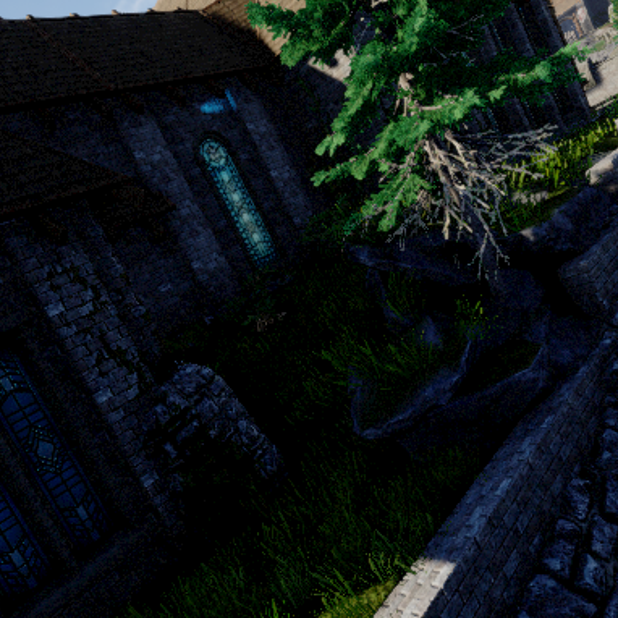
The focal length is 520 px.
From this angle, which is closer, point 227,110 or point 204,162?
point 204,162

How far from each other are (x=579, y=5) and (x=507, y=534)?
310 feet

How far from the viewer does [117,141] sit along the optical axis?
1248cm

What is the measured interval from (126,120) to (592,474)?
39.5ft

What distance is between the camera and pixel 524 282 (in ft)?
30.9

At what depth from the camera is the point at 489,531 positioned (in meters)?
5.83

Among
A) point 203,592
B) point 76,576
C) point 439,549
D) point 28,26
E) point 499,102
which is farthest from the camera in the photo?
point 28,26

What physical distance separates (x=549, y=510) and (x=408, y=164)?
5.52 metres

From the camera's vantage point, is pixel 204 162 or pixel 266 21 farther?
pixel 204 162

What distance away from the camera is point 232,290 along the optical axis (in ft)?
43.9

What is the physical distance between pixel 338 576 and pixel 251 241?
10.3 metres

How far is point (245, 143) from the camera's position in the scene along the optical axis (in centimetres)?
1513

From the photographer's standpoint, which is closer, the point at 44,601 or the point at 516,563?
the point at 516,563

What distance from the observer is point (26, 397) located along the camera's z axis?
727 cm

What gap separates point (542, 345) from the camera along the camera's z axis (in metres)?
7.92

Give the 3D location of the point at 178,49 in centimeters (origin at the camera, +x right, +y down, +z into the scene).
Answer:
(-373, -729, 1476)

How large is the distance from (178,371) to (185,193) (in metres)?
5.98

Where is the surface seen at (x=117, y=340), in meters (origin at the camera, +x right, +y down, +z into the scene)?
(-3.08, 0.51, 8.03)

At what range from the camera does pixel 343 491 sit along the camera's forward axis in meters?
7.79

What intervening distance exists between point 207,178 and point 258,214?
176cm

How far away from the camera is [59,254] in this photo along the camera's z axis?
7774 millimetres

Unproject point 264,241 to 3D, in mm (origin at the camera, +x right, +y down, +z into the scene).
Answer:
(-1321, -1883, 14746)

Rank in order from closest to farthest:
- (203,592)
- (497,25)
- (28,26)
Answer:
(203,592) < (28,26) < (497,25)
